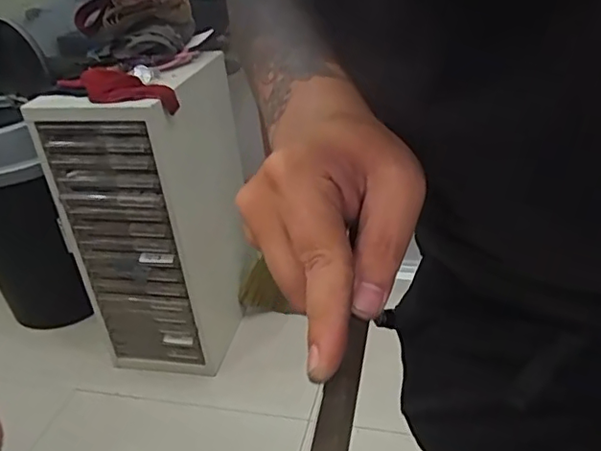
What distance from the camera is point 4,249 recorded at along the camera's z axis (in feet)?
5.22

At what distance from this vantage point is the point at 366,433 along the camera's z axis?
122.6 centimetres

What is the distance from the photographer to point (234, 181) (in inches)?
59.28

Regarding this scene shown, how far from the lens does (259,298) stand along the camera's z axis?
161.2 centimetres

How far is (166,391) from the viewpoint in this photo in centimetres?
144.8

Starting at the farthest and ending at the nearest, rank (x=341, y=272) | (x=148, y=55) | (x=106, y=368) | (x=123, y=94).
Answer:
1. (x=106, y=368)
2. (x=148, y=55)
3. (x=123, y=94)
4. (x=341, y=272)

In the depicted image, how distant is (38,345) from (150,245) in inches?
38.98

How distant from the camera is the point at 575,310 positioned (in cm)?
32.3

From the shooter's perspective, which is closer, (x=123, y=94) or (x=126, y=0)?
(x=123, y=94)

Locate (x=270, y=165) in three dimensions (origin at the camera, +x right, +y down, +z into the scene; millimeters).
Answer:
(-12, -24, 227)

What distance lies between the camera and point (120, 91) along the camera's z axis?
3.709 feet

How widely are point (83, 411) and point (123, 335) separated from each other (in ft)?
0.65

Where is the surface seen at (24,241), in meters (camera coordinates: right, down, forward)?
(-0.762, 0.044, 1.601)

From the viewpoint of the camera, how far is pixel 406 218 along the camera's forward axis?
229 mm

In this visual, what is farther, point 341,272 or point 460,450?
point 460,450

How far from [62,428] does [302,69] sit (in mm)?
1322

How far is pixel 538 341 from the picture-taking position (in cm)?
35.3

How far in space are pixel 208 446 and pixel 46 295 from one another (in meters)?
0.66

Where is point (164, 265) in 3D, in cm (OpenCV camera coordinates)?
(-30.6, 9.0, 129.3)

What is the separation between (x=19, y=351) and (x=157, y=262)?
977mm

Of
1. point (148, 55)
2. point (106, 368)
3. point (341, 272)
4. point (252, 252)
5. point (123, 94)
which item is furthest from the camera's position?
point (252, 252)

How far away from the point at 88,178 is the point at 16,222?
1.545 feet

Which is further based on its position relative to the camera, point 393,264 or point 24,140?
point 24,140
